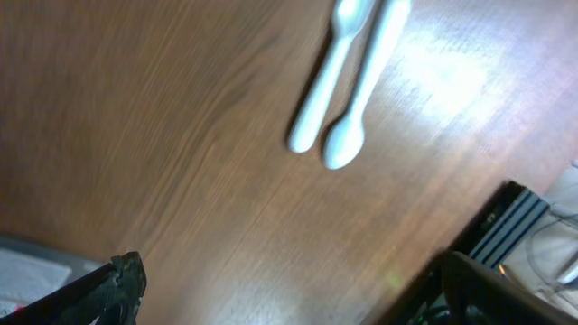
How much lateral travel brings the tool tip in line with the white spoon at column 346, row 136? For the white spoon at column 346, row 136: 5.4 centimetres right.
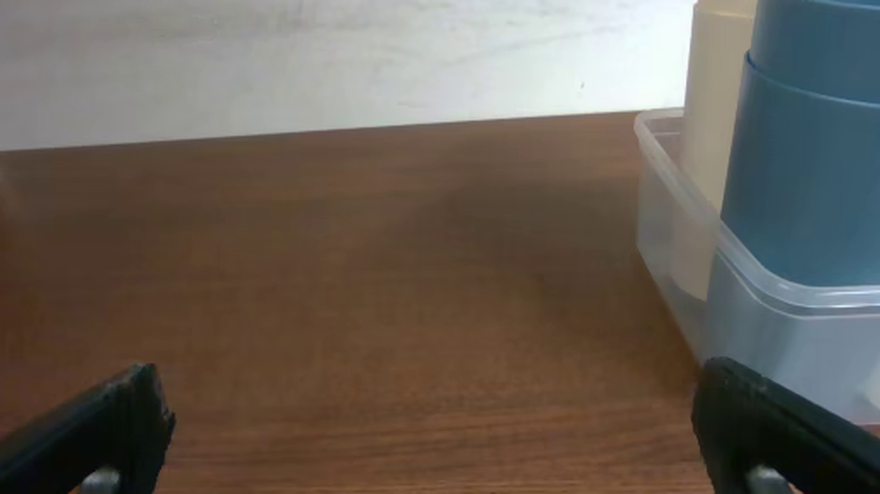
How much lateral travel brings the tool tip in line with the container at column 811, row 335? For the container at column 811, row 335: 15.4 centimetres right.
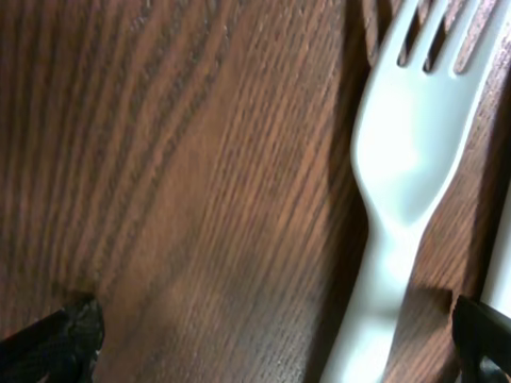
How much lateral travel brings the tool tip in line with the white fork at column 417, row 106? For the white fork at column 417, row 106: 3.1 centimetres right.
